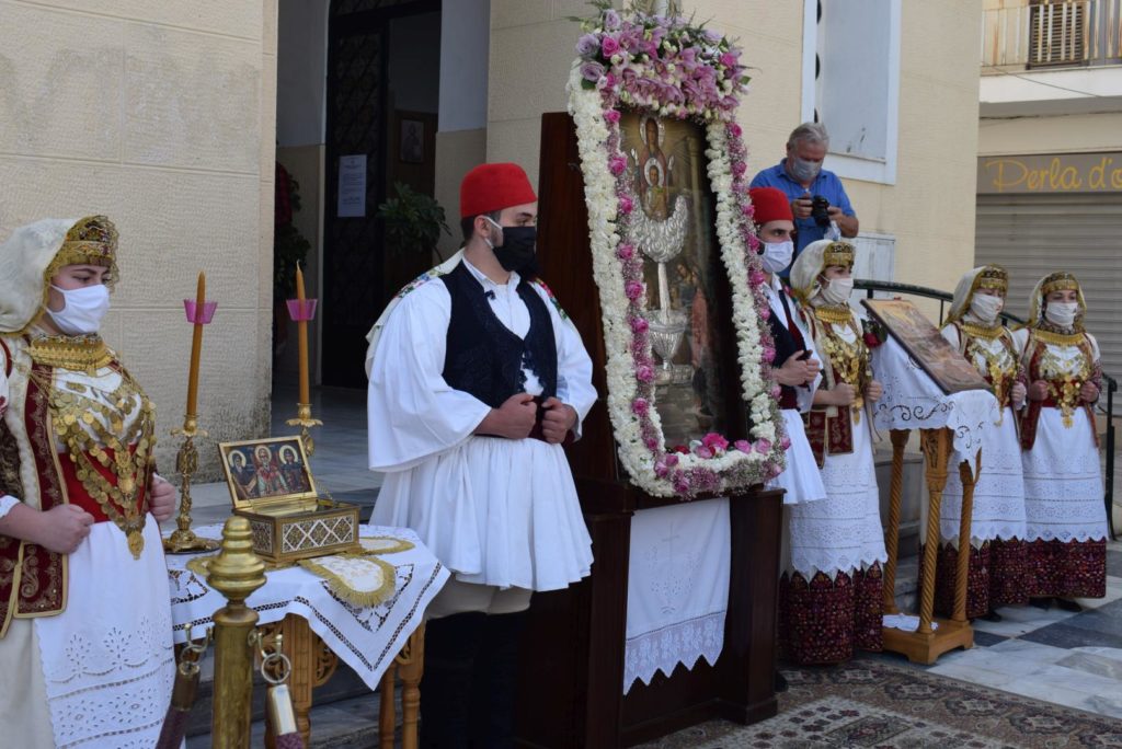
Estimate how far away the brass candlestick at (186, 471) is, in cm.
357.8
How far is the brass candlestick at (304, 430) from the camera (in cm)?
357.8
